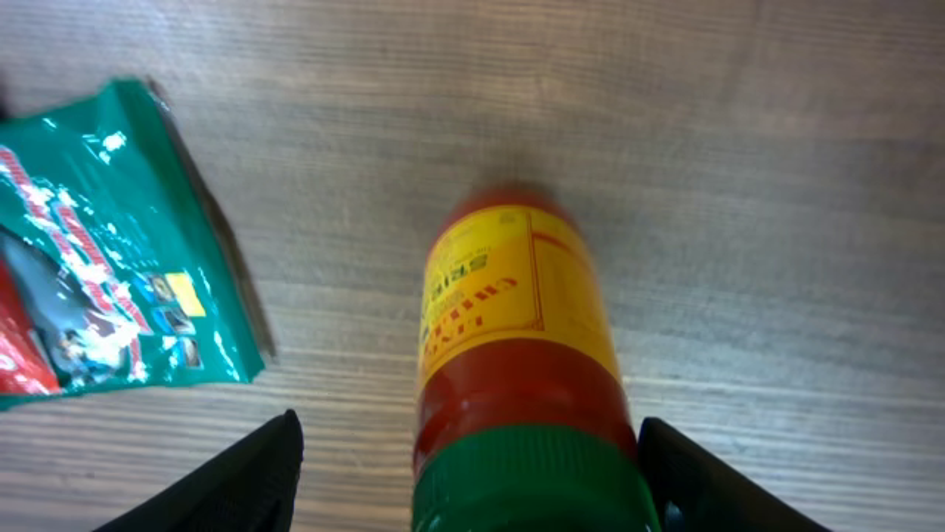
Input: Tell me how far into the scene the green lid sits, measured from the camera. Roughly is fine. Answer in a sentence.
Output: The camera is separated from the green lid by 3 inches.
